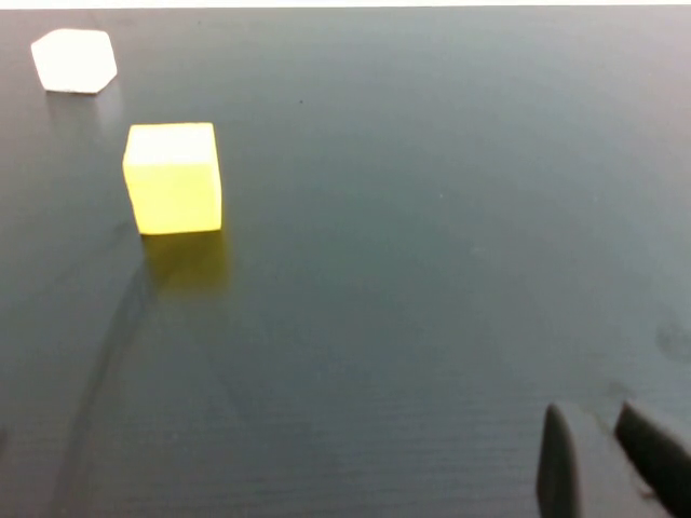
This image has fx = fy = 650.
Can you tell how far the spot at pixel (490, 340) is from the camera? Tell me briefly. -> The spot at pixel (490, 340) has a depth from the camera of 0.217 m.
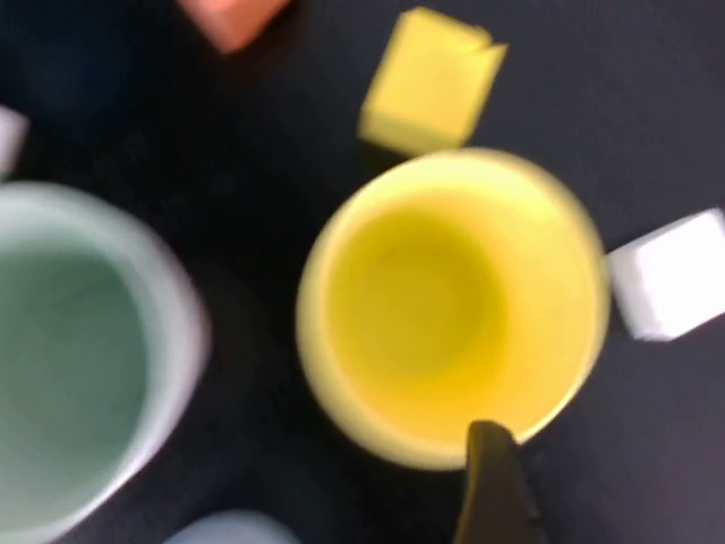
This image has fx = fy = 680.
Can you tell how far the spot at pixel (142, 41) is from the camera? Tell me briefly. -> The spot at pixel (142, 41) has a depth from the camera of 0.256 m.
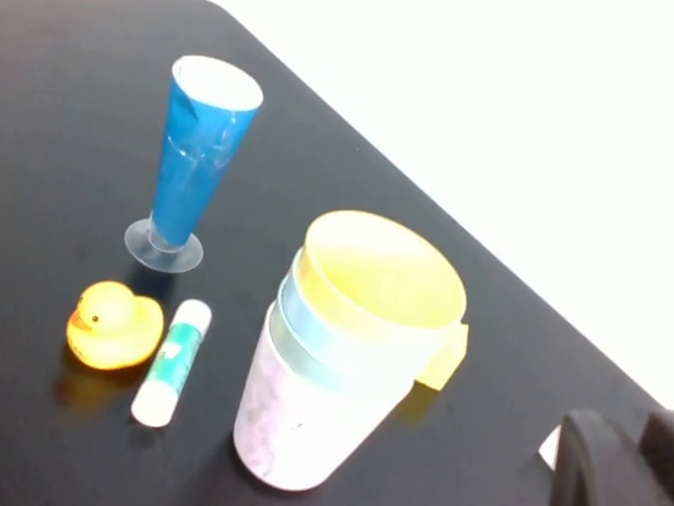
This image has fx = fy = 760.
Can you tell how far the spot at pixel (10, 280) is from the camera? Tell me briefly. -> The spot at pixel (10, 280) has a depth from the camera of 0.410 m.
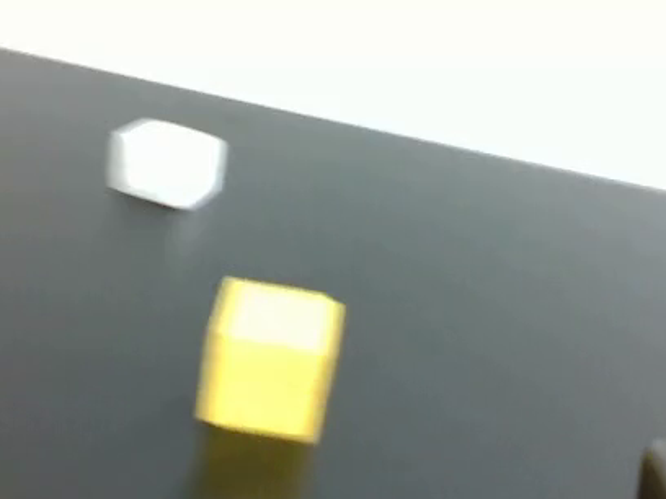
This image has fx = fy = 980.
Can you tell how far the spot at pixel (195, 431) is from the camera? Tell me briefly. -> The spot at pixel (195, 431) has a depth from the camera of 0.286 m.
